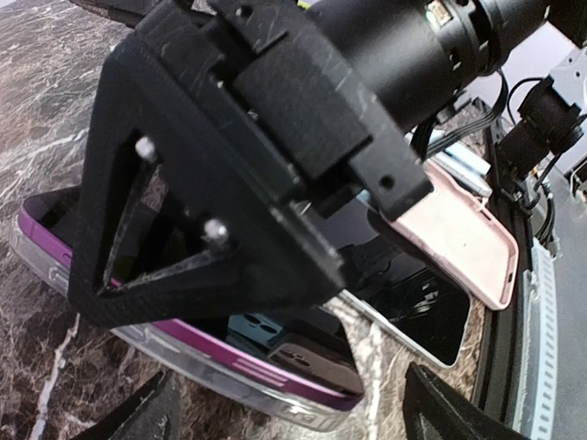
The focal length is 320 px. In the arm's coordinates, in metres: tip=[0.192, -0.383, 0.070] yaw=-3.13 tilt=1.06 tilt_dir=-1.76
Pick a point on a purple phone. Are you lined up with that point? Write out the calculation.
Purple phone: pixel (233, 353)
Where the gripper would land, going straight down: (292, 388)
Gap right in the image ≈ -0.020 m
Gap up in the image ≈ 0.010 m
Image right, in the arm's axes = (cos(yaw), sin(yaw)) = (cos(-3.13), sin(-3.13)) = (-1.000, -0.012)
Image up, in the arm's axes = (-sin(yaw), cos(yaw)) = (0.012, -1.000)
Move = gap right × image right + gap up × image up = -0.020 × (-1.000, -0.012) + 0.010 × (0.012, -1.000) = (0.020, -0.010) m
New position = tip + move = (0.192, -0.383) + (0.020, -0.010) = (0.212, -0.393) m
Distance to move = √(0.020² + (-0.010)²) = 0.022 m
Lined up (within 0.02 m)? 0.022 ≥ 0.02, so no
